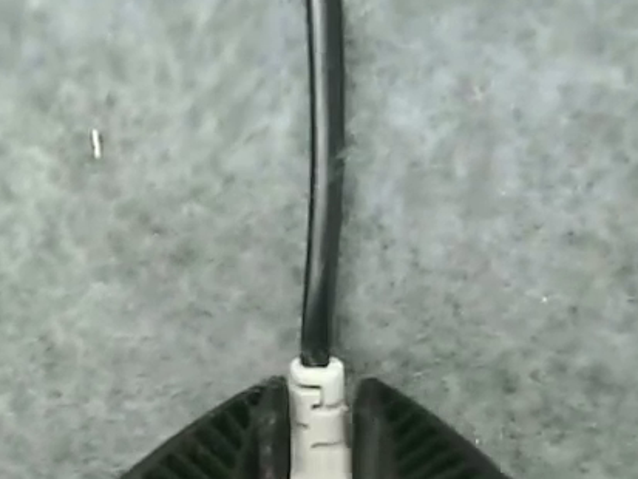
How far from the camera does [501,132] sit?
0.113 meters

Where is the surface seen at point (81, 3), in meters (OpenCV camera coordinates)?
(-0.034, -0.034, 0.105)

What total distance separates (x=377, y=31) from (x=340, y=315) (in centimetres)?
4.8

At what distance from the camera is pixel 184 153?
113 mm

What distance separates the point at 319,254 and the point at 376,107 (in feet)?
0.083

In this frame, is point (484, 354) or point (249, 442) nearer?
point (249, 442)

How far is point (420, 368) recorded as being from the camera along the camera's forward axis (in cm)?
12.8

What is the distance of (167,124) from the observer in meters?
0.111

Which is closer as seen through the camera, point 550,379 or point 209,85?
point 209,85

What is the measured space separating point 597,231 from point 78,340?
0.093m

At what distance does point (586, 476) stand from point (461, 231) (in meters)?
0.061

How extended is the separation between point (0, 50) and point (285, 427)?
7.3 cm

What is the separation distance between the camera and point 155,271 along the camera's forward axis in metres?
0.120

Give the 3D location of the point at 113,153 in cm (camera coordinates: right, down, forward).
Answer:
(-3.2, -1.3, 11.2)

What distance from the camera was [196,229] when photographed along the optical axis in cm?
11.7

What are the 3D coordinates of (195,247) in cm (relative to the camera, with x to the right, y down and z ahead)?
(-2.1, 0.1, 11.8)

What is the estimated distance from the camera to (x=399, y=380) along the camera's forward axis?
129mm

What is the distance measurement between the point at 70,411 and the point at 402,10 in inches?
3.59

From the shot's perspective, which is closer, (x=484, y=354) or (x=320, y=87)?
(x=320, y=87)

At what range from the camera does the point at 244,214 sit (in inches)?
4.59

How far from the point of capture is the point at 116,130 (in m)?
0.111
